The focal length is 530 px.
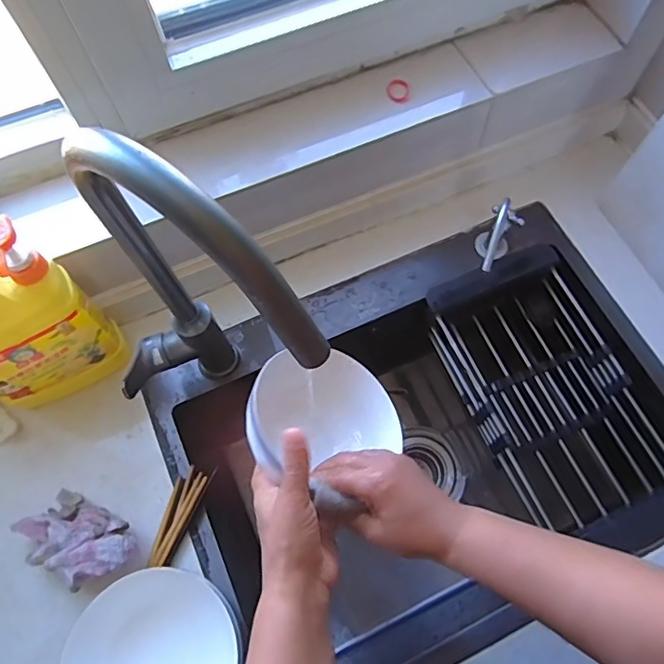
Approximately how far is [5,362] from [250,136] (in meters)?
0.358

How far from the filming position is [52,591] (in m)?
0.568

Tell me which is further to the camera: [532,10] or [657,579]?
[532,10]

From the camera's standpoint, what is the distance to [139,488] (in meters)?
0.599

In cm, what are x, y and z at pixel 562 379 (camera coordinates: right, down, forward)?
(32.0, 6.6, 71.9)

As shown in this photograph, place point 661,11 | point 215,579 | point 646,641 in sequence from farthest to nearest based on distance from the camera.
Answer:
point 661,11 → point 215,579 → point 646,641

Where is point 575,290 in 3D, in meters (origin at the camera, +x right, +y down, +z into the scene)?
(0.327, -0.056, 0.696)

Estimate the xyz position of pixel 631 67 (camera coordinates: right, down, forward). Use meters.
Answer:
(0.411, -0.362, 0.714)

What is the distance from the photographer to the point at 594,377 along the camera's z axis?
0.702 meters

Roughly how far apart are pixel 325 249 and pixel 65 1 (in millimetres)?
384

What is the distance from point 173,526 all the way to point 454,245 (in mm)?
493

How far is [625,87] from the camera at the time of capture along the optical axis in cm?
73.6

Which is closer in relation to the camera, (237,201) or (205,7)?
(205,7)

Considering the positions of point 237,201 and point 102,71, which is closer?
point 102,71

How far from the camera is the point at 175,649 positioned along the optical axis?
471mm

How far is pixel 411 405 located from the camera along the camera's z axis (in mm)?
996

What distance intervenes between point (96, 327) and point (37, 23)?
0.278 m

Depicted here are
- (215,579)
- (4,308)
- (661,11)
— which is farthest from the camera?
(661,11)

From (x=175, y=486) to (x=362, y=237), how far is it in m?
0.400

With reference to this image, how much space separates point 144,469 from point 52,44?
43.3cm

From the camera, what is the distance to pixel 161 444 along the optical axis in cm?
61.4

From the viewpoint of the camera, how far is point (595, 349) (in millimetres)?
682

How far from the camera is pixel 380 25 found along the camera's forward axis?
629 mm
